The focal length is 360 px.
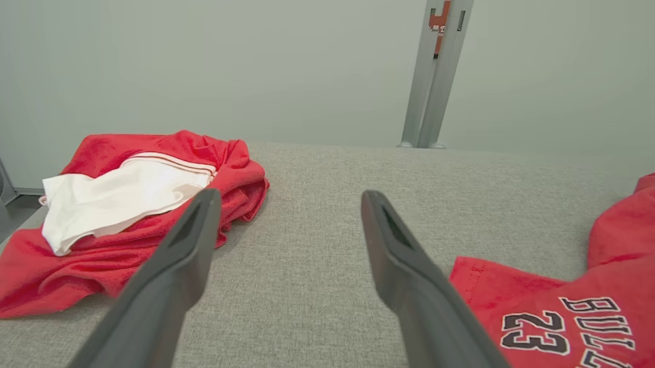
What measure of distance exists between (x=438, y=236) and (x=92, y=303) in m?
0.27

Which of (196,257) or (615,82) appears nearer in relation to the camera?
(196,257)

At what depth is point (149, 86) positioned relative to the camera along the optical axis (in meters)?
0.68

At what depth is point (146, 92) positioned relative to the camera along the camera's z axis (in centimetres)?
69.1

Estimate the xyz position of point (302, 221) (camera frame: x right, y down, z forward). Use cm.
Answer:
(-2.2, 3.2, 30.7)

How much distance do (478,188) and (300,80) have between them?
1.427 feet

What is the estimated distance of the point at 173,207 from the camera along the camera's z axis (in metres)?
0.25

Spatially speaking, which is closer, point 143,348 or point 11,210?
point 143,348

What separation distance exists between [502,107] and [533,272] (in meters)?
0.55

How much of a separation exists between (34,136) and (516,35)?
1023mm

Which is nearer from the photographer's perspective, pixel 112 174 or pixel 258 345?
pixel 258 345

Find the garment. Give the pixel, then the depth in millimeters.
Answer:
(635, 309), 205 millimeters

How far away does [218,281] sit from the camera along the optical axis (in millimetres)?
245

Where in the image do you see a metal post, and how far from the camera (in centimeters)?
(444, 78), 71.4 centimeters

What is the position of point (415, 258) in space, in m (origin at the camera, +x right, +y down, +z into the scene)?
(0.019, 0.017, 0.083)

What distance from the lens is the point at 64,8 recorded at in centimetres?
59.8

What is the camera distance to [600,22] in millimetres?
668

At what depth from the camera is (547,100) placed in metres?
0.74

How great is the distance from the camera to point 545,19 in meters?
0.66
